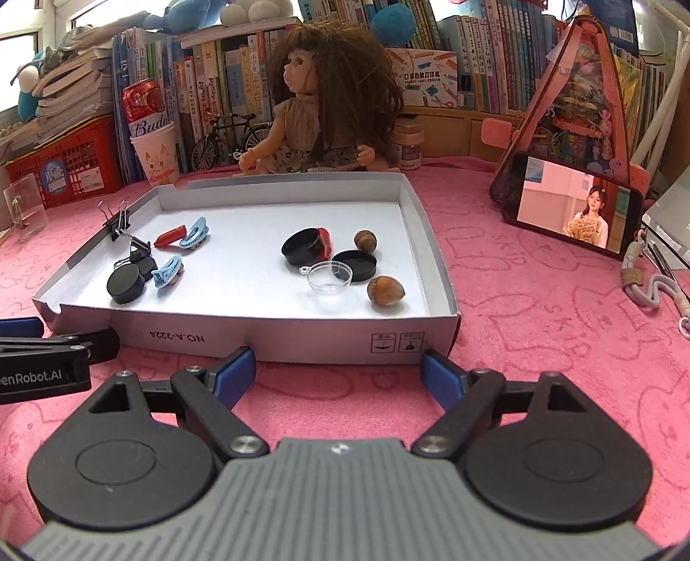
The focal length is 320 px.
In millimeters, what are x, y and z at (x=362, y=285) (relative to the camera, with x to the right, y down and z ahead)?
(15, 8, 226)

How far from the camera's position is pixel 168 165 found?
17.76 inches

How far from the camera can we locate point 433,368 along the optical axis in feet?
0.398

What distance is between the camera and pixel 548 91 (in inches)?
9.58

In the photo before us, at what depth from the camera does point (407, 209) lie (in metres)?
0.298

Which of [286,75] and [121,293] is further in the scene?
[286,75]

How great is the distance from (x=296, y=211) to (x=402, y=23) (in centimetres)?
35.6

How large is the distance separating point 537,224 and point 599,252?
0.081 metres

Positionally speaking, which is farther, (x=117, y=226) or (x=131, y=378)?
(x=117, y=226)

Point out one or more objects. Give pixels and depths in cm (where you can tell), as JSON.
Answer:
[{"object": "clear plastic cup", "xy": [330, 281]}, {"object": "open black pot", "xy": [304, 247], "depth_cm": 23.9}]

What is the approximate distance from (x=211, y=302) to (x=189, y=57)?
47.1 centimetres

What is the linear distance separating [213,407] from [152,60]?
61.0 centimetres

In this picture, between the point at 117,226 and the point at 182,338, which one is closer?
the point at 182,338

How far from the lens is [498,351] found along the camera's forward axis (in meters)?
0.174

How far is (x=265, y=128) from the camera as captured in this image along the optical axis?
1.607 feet

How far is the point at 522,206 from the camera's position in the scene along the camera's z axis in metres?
0.299

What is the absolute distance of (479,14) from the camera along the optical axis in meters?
0.364

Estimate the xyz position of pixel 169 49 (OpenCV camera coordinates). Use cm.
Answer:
(-29.6, -39.0, 39.5)
